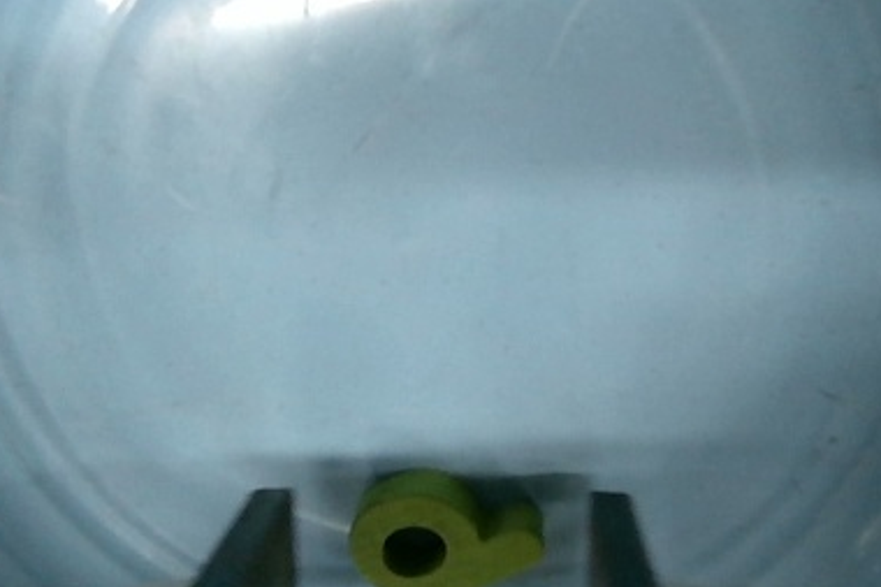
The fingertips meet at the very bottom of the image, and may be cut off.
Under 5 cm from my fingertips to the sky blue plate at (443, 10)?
no

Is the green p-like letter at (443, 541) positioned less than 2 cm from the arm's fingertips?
yes

